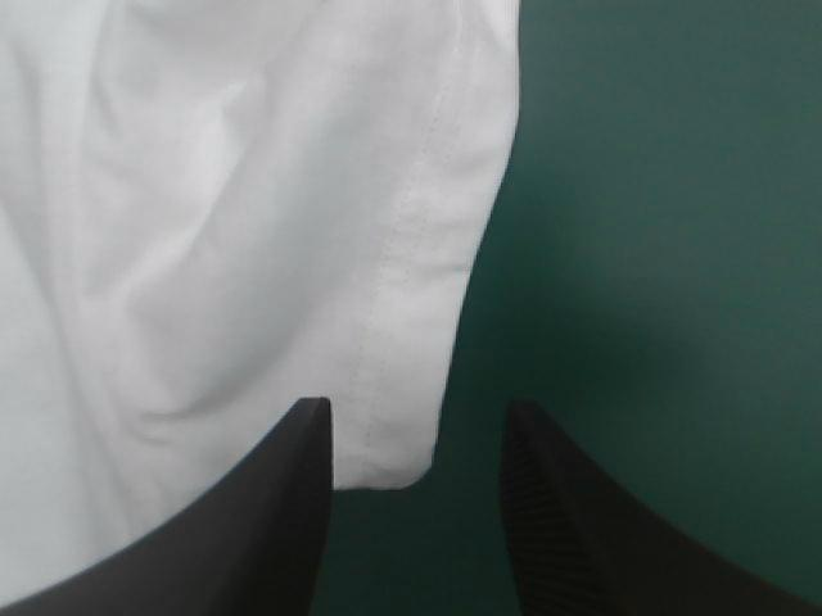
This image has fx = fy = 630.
Q1. Find the offset of the stitched sleeve hem at (x=411, y=230) from the fingertip point, expressed in the gripper frame.
[A] left by 0.00 metres, then up by 0.03 metres, then forward by 0.05 metres [B] left by 0.00 metres, then down by 0.03 metres, then forward by 0.05 metres
A1. [A]

